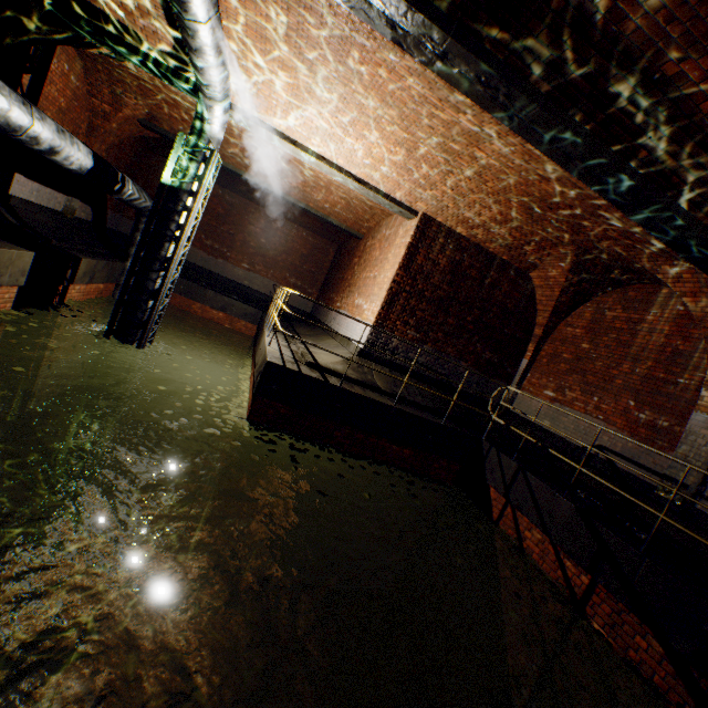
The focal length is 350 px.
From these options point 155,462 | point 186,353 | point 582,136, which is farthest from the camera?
point 186,353

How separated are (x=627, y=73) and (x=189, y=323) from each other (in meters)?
15.4

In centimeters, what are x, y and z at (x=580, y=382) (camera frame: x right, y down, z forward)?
(565, 70, 884)

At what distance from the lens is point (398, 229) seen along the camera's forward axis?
10016 millimetres

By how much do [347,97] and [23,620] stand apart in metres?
10.0

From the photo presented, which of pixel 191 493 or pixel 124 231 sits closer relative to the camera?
pixel 191 493

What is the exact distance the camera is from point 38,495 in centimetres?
773

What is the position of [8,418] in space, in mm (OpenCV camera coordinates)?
(-8163, 1528, 8359)

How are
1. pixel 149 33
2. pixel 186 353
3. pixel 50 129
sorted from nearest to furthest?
pixel 50 129
pixel 149 33
pixel 186 353

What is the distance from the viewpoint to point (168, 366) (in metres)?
15.4

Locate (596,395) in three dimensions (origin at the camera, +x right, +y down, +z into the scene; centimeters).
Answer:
(571, 98, 833)

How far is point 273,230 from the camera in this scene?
1742 cm

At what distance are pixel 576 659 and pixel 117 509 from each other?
30.6 feet

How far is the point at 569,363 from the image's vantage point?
9.32 m

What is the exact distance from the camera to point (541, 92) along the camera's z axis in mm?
3953

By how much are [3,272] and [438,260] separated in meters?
8.95

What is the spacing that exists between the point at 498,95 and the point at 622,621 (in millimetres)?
6694

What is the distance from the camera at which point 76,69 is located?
944 centimetres

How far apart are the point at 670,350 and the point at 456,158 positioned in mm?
5863

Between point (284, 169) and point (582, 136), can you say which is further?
point (284, 169)

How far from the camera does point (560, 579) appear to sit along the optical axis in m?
5.44

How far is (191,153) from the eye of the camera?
734 centimetres

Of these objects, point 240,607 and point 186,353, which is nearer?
point 240,607
